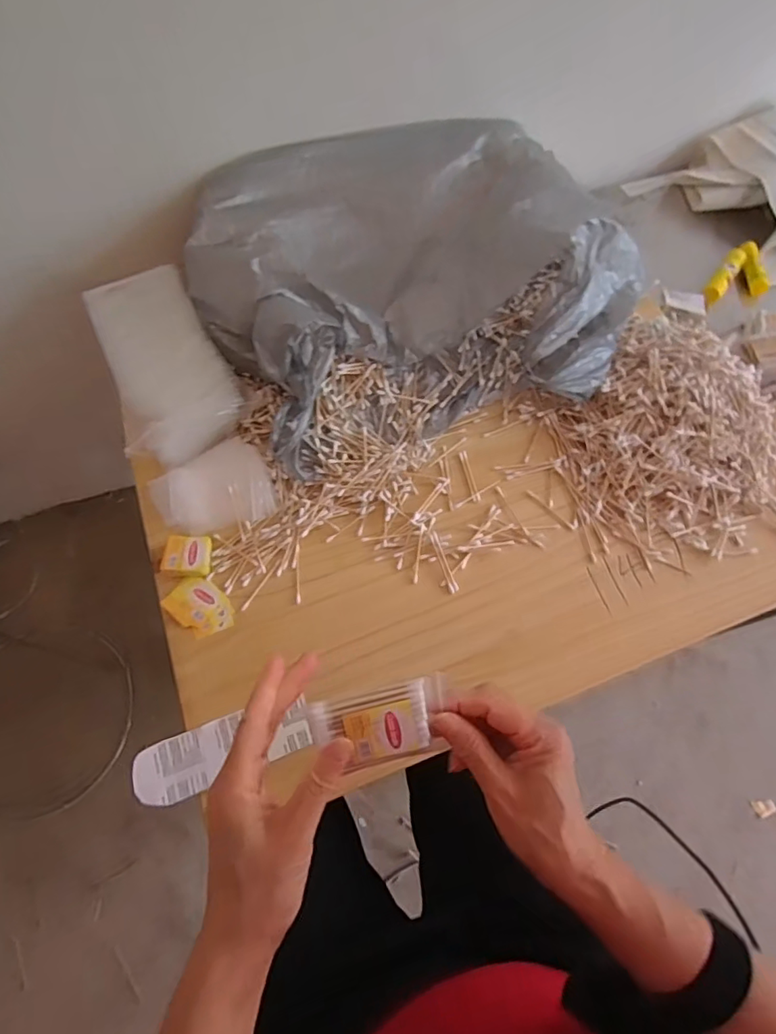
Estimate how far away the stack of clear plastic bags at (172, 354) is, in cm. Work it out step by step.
Edges: (133, 275), (190, 461)
Actual span ~ 24.5 cm
Span in pixels = sqrt((190 - 133)**2 + (461 - 275)**2) = 195 px
Focal length ~ 530 px
Depth = focal length * actual span / span in pixels = 530 * 24.5 / 195 = 66.6 cm
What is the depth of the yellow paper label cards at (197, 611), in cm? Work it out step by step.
Edges: (178, 581), (229, 628)
Actual span ~ 7.6 cm
Span in pixels = sqrt((229 - 178)**2 + (628 - 581)**2) = 69 px
Depth = focal length * actual span / span in pixels = 530 * 7.6 / 69 = 58.4 cm
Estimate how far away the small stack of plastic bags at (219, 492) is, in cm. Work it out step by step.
Edges: (164, 523), (267, 467)
Actual span ~ 13.9 cm
Span in pixels = sqrt((267 - 164)**2 + (523 - 467)**2) = 117 px
Depth = focal length * actual span / span in pixels = 530 * 13.9 / 117 = 63.0 cm
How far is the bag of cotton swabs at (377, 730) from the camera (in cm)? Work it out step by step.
Edges: (311, 732), (446, 700)
Actual span ~ 8.9 cm
Span in pixels = sqrt((446 - 311)**2 + (732 - 700)**2) = 139 px
Depth = focal length * actual span / span in pixels = 530 * 8.9 / 139 = 33.9 cm
